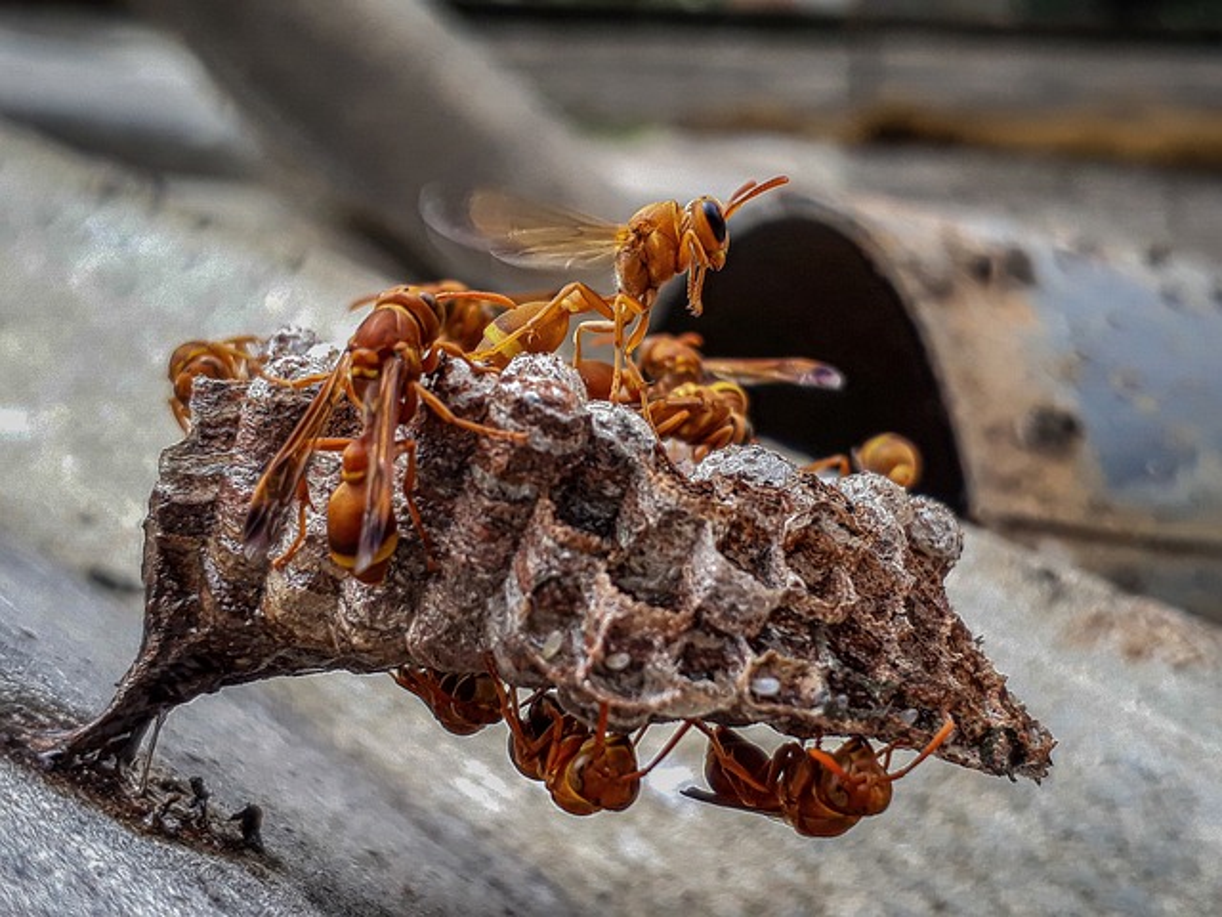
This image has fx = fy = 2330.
please estimate depth for the wasp nest comb Answer: 11 cm
